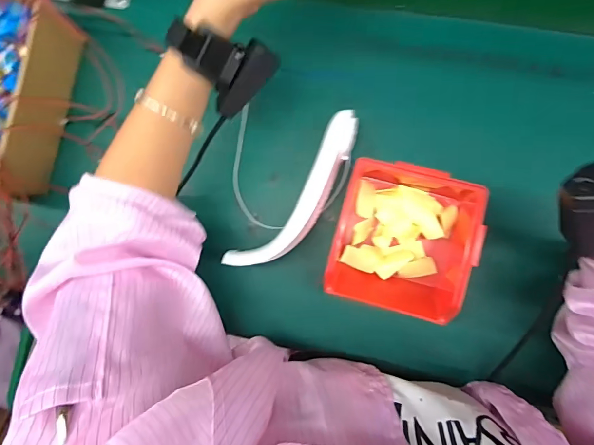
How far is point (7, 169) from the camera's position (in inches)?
15.45

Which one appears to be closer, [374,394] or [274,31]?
[374,394]

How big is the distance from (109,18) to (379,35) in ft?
1.03

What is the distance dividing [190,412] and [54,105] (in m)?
0.40

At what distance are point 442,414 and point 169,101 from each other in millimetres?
317

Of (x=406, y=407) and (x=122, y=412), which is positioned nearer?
(x=122, y=412)

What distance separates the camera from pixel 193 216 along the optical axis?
348 millimetres

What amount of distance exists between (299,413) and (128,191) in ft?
0.69

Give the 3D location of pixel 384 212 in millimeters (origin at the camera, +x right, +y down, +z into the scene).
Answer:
(93, -11, 387)

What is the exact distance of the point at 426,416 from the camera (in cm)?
27.9

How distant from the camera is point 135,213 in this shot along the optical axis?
0.959 ft

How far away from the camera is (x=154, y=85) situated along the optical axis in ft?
0.97

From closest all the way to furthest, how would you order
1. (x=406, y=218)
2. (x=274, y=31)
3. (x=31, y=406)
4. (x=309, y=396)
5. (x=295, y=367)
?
(x=31, y=406)
(x=309, y=396)
(x=295, y=367)
(x=406, y=218)
(x=274, y=31)

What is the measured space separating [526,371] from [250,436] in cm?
29.1

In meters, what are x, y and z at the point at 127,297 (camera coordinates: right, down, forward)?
(-0.119, 0.053, 0.268)

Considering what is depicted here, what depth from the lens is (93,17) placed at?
0.44 meters

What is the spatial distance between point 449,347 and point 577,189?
0.703 feet

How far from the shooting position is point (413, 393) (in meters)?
0.30

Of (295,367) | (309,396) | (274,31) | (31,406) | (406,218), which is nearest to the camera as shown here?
(31,406)

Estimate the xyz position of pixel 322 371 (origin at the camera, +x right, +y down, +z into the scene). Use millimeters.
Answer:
(21, 118, 294)

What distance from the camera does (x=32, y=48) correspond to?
391 mm

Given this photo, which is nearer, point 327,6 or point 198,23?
point 198,23

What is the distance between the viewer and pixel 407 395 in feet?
0.97
